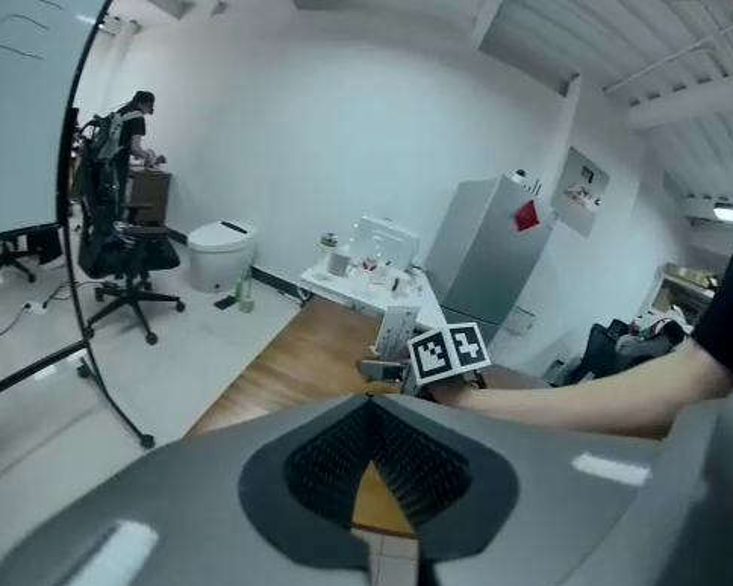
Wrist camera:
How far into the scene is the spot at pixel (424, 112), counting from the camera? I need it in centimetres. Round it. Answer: 146 centimetres
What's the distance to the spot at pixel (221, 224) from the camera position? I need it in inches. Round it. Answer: 73 inches
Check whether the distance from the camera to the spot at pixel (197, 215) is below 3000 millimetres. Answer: yes
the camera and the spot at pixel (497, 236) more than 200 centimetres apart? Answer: no
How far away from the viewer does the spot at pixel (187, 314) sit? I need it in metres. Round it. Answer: 1.46 metres
